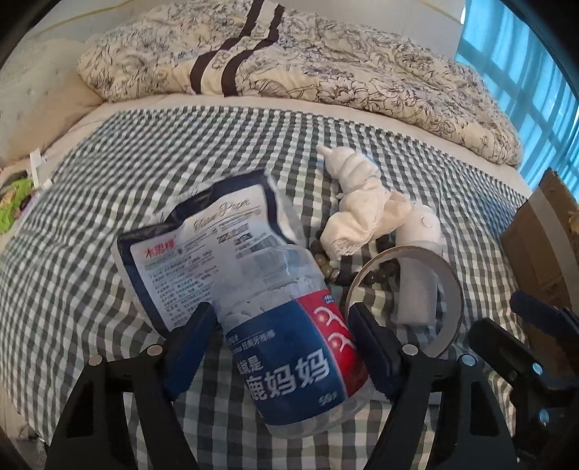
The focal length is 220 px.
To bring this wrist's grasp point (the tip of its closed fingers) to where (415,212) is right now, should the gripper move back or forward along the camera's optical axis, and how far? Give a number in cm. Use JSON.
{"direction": "forward", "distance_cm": 2.4}

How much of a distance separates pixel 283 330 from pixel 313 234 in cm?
12.0

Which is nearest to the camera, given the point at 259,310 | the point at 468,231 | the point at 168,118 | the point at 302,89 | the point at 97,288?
the point at 259,310

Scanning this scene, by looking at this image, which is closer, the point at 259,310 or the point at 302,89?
the point at 259,310

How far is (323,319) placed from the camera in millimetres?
90

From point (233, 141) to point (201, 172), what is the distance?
0.076 meters

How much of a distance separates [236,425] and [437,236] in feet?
0.655

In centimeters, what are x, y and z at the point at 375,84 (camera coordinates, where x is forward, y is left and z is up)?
(35.7, -20.7, 35.8)

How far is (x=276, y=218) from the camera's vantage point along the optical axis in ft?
0.487

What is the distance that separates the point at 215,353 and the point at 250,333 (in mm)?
60

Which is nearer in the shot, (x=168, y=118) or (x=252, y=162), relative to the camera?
(x=252, y=162)

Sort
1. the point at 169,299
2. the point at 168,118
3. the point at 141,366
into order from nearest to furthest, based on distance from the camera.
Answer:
the point at 141,366 → the point at 169,299 → the point at 168,118

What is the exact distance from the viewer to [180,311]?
12.4 cm

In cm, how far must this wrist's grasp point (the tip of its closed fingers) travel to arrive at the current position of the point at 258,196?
7.0

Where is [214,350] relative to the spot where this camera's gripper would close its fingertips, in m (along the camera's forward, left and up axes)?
(0.000, 0.043, -0.032)

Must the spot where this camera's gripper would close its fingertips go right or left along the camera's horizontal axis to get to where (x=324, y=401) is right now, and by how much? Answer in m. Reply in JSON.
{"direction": "right", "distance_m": 0.018}

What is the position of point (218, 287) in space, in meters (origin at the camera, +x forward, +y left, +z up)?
(0.102, 0.029, -0.019)

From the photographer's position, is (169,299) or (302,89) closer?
(169,299)

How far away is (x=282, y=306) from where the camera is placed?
0.091 m

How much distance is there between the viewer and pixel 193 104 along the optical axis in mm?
379

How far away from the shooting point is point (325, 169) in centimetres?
24.9

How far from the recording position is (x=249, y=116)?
12.83 inches

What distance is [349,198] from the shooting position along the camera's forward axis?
0.164 m

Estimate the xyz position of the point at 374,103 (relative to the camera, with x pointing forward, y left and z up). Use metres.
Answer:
(0.381, -0.204, 0.317)

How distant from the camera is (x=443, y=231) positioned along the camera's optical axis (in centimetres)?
21.1

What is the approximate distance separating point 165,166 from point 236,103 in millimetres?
249

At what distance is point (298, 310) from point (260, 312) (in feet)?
0.052
